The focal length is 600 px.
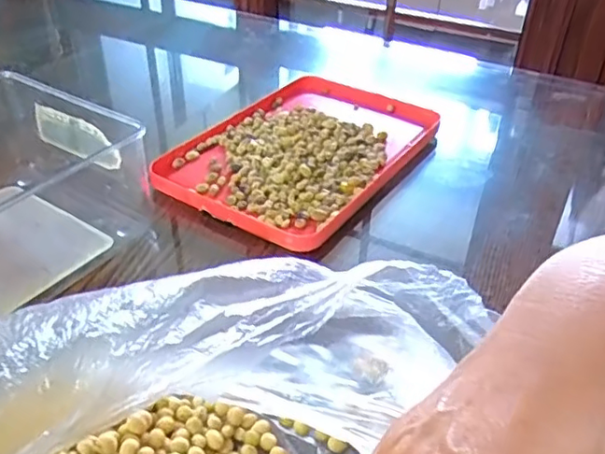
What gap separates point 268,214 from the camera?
37.2cm

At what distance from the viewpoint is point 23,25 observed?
5.295ft

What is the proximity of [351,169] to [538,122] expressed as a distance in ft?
0.61

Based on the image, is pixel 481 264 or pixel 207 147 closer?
pixel 481 264

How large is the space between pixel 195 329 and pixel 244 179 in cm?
23.3

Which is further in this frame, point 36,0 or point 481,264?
point 36,0

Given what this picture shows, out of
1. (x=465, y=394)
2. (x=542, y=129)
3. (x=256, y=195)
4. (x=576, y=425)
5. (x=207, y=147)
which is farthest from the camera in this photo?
(x=542, y=129)

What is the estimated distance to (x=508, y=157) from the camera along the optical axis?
45.2cm

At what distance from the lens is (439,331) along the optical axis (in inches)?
9.97

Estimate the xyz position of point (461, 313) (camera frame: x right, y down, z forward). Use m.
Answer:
(0.068, 0.037, 0.254)

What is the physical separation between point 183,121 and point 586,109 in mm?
2151

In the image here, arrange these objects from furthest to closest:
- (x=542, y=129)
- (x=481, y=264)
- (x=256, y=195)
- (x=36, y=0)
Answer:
(x=36, y=0) → (x=542, y=129) → (x=256, y=195) → (x=481, y=264)

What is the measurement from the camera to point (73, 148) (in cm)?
37.9

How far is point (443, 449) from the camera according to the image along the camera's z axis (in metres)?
0.17

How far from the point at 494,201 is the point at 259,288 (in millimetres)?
249

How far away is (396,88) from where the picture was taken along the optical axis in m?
1.47

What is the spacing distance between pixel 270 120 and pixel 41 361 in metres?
0.35

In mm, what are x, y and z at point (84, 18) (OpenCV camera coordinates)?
(-591, -565, 1618)

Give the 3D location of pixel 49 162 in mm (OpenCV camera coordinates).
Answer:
(-176, -45, 415)

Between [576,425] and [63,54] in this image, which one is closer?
[576,425]

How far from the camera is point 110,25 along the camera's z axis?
1.61 meters

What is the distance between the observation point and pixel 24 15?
159.8 cm

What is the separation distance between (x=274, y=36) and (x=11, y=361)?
134.8 cm
